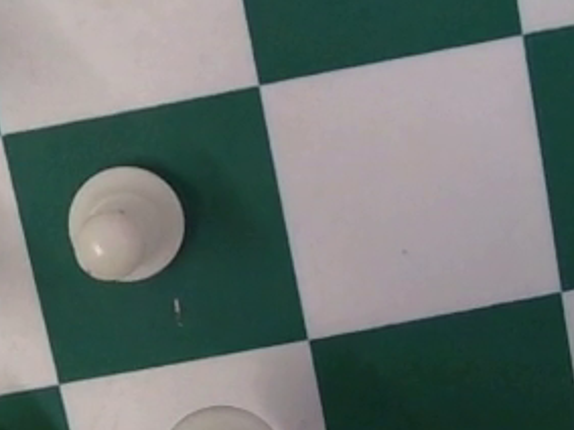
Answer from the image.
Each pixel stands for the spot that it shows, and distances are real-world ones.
1. The point at (546, 287) and the point at (402, 159): distance?
Roughly 2.8 cm
2. distance from camera to the point at (546, 287)?
Roughly 12.8 cm
3. Determine the distance from the point at (228, 49) to the point at (329, 33).
Roughly 1.4 cm
